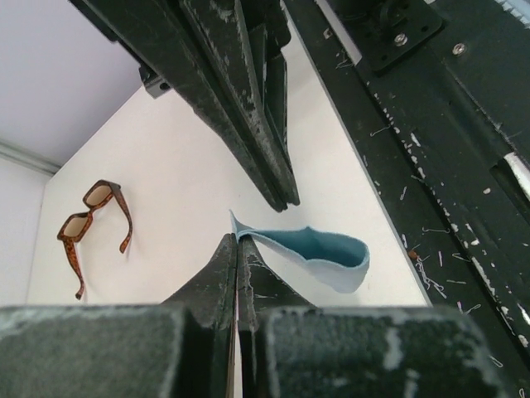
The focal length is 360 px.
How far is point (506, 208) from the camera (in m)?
0.24
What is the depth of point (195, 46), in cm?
12.4
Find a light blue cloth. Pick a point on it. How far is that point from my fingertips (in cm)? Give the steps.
Where the fingertips would meet: pixel (238, 243), depth ~ 14.9 cm
Light blue cloth: pixel (334, 253), depth ~ 12.6 cm
Ahead = object depth - fingertip depth = 12.6 - 14.9 = -2.3 cm
Right of the fingertips ~ 3.4 cm
Down from the fingertips ~ 0.1 cm
Total distance = sqrt(ahead**2 + right**2 + down**2) = sqrt((-2.3)**2 + 3.4**2 + 0.1**2) = 4.1 cm
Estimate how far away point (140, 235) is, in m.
0.53
